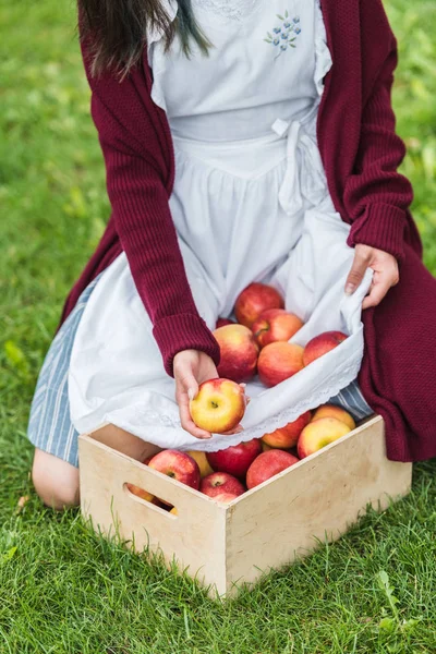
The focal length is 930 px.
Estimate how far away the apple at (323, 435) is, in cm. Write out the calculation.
Edges: (297, 453), (347, 425)
Real size ~ 12.2 cm
Size in pixels = sqrt((347 - 297)**2 + (453 - 425)**2) = 57 px
Distance = focal length * real size / size in pixels = 930 * 12.2 / 57 = 199.1 cm
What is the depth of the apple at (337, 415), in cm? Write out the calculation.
Edges: (313, 415), (355, 425)
Real size ~ 9.8 cm
Size in pixels = sqrt((355 - 313)**2 + (425 - 415)**2) = 43 px
Distance = focal length * real size / size in pixels = 930 * 9.8 / 43 = 212.0 cm
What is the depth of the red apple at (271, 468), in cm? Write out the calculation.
Edges: (246, 486), (296, 457)
Real size ~ 12.3 cm
Size in pixels = sqrt((296 - 246)**2 + (486 - 457)**2) = 58 px
Distance = focal length * real size / size in pixels = 930 * 12.3 / 58 = 197.2 cm
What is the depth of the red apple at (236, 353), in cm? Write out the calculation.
Edges: (237, 324), (237, 382)
Real size ~ 13.9 cm
Size in pixels = 382 - 324 = 58 px
Distance = focal length * real size / size in pixels = 930 * 13.9 / 58 = 222.9 cm
